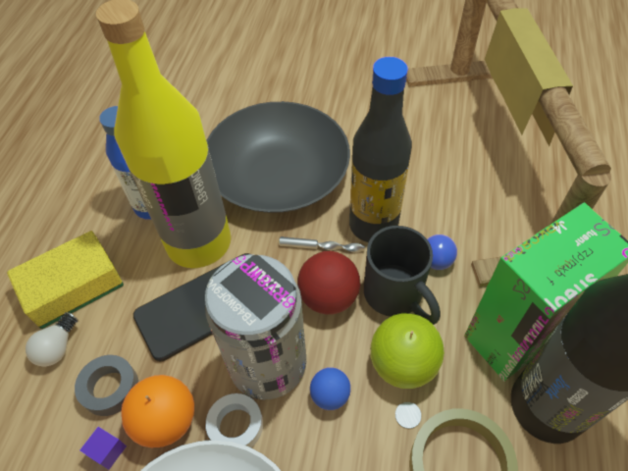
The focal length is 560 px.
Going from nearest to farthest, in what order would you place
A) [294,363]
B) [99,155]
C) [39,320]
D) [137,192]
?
[294,363]
[39,320]
[137,192]
[99,155]

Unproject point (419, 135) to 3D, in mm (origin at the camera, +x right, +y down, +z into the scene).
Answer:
(143, -135, 755)

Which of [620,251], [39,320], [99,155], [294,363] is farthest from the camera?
[99,155]

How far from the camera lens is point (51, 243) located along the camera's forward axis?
671 millimetres

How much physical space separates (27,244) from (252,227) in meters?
0.258

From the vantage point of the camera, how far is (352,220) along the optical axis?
0.650 m

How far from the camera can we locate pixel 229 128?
2.388 ft

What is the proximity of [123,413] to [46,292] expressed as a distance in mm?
163

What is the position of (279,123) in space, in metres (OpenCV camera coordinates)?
(-0.046, -0.148, 0.747)

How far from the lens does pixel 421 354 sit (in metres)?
0.515

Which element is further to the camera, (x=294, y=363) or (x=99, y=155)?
(x=99, y=155)

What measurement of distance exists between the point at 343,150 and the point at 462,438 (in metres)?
0.359

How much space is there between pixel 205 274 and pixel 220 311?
0.195 metres

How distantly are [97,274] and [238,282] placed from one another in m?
0.216

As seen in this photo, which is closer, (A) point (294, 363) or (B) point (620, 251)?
(B) point (620, 251)

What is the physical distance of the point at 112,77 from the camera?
0.833 metres

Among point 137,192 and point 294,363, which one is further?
point 137,192

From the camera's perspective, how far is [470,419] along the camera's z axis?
0.518 meters

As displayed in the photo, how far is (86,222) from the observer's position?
68.7 cm

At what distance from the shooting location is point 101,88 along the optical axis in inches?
32.26

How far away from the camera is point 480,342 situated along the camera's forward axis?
0.565 m

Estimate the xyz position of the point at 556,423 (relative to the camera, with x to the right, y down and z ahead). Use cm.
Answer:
(21.3, 16.5, 48.4)

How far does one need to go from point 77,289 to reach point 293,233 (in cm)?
24.0
